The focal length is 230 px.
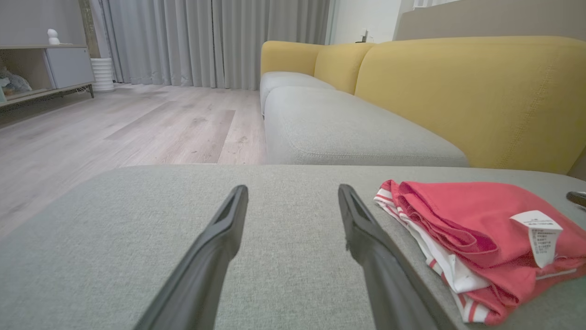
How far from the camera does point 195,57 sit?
3.202 metres

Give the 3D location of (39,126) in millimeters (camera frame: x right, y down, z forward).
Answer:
(-1718, -263, 1450)

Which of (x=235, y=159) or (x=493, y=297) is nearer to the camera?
(x=493, y=297)

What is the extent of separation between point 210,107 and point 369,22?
1.677 meters

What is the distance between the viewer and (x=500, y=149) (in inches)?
24.87

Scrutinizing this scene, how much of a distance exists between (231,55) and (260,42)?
447 millimetres

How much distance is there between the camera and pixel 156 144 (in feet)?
4.433

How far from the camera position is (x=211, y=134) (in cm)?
158.4

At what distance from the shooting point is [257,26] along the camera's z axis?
3.175 meters

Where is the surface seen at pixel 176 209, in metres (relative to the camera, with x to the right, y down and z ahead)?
(-0.136, 0.052, 0.260)

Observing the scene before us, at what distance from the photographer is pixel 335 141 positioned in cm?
61.3

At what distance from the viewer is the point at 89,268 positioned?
0.182 meters

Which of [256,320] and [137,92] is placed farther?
[137,92]

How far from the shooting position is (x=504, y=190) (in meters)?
0.249

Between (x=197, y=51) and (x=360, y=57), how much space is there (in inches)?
100.37

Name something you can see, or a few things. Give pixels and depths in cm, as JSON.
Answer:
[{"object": "red garment", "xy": [482, 230], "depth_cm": 19.5}]

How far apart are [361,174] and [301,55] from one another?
2546 mm

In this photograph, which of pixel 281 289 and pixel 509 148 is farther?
pixel 509 148
